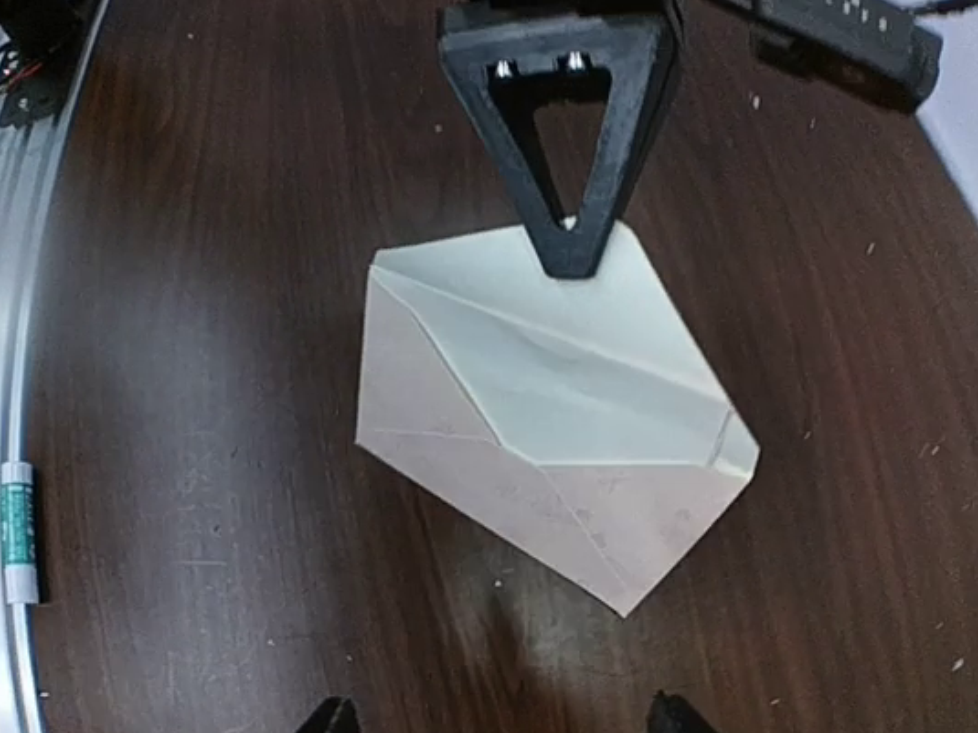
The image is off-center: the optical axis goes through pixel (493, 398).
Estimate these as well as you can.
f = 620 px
x, y, z in cm of the small green-and-white tube relative to the camera (x right, y down, z forward)? Answer: -26.5, 8.9, 26.9
Locate the envelope relative to the gripper fingertips. Express the answer as x, y, z in cm on the camera axes x right, y down, z forward. Answer: 1.9, -5.1, 10.4
